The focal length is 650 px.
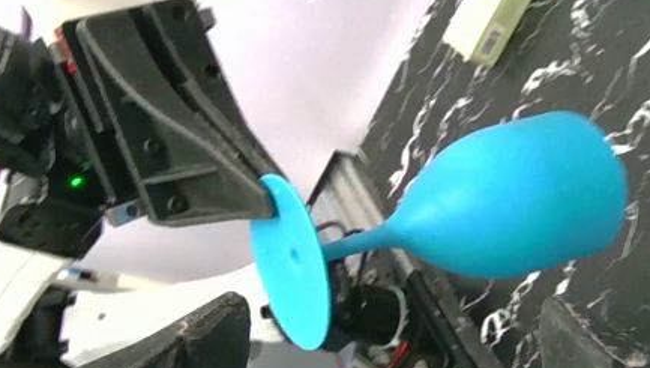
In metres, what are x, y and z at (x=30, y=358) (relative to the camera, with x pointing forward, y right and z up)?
(0.608, -0.256, -0.155)

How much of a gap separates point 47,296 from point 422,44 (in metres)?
0.480

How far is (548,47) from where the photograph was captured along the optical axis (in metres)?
0.575

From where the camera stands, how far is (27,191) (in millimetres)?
425

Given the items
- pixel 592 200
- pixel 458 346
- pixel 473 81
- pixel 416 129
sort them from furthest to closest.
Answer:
pixel 416 129 → pixel 473 81 → pixel 458 346 → pixel 592 200

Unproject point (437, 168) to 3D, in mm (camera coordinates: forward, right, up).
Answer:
(297, 52, 7)

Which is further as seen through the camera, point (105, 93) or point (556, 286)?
point (556, 286)

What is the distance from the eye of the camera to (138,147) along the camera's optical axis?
0.319m

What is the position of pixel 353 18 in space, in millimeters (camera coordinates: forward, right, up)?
(808, 37, 200)

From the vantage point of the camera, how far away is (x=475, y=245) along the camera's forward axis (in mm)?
283

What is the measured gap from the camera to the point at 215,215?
305 mm

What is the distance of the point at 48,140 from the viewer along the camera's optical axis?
1.320ft

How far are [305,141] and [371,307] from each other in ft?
1.025

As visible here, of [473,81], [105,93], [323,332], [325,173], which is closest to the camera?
[323,332]

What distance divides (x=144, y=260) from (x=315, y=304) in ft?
2.234

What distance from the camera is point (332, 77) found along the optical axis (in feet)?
2.757

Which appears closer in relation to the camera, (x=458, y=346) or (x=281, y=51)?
(x=458, y=346)

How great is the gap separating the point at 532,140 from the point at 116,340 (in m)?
0.455

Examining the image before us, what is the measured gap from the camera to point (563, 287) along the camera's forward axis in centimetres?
48.5

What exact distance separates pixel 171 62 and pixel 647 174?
12.92 inches

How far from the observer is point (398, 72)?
81.3 cm

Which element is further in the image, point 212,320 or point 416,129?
point 416,129

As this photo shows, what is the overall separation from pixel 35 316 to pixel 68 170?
0.267 m
